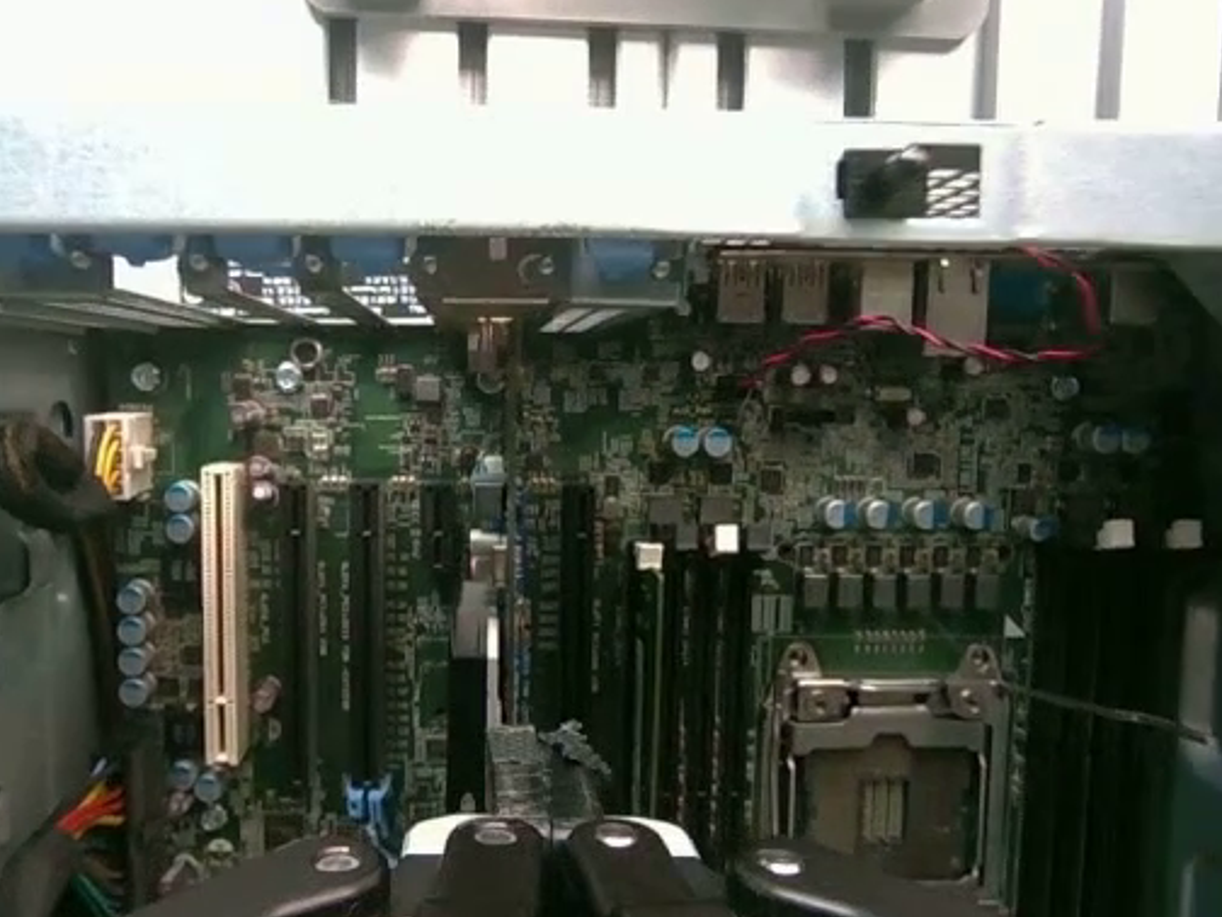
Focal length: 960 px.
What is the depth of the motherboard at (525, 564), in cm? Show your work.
Actual size ≈ 27.4 cm
Edge pixels: (117, 554), (1035, 578)
Apparent size = √((1035 - 117)² + (578 - 554)²) = 918 px
Depth = focal length × actual size / apparent size = 960 × 27.4 / 918 = 28.7 cm
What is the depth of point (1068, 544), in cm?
28.2
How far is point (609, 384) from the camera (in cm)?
27.9
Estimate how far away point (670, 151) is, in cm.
12.7
